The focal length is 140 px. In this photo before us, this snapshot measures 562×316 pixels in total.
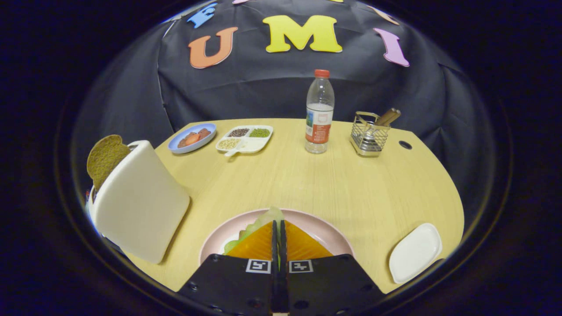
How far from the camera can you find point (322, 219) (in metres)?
0.168

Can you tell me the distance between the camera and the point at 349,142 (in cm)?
39.9

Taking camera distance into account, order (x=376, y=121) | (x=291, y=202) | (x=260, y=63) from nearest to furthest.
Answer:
(x=291, y=202)
(x=376, y=121)
(x=260, y=63)

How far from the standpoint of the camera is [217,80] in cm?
55.5

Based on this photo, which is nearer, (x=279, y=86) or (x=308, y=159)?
(x=308, y=159)

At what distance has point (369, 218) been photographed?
197mm

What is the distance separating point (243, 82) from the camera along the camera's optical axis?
0.569m

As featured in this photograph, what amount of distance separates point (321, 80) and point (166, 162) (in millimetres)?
539

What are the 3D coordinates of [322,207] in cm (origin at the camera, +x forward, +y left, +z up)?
(23.1, -6.5, -9.4)

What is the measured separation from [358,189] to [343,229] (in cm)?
10.7

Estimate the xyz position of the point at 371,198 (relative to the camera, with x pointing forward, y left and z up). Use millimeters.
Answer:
(233, -171, -85)

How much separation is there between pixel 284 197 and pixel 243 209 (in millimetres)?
79

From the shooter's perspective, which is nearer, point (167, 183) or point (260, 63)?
point (167, 183)

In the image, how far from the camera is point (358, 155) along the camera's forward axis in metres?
0.346

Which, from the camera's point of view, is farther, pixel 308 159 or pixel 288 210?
pixel 308 159

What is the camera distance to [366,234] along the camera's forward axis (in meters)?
0.173

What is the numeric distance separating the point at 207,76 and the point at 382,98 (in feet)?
3.060

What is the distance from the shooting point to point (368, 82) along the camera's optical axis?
0.488m

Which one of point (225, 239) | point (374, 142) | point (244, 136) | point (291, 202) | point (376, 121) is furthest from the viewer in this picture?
point (244, 136)

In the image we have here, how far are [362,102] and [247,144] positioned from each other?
0.595 meters

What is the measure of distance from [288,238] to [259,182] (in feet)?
0.641

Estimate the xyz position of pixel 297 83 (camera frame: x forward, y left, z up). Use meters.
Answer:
(0.560, -0.055, 0.413)

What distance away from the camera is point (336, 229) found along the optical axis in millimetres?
156
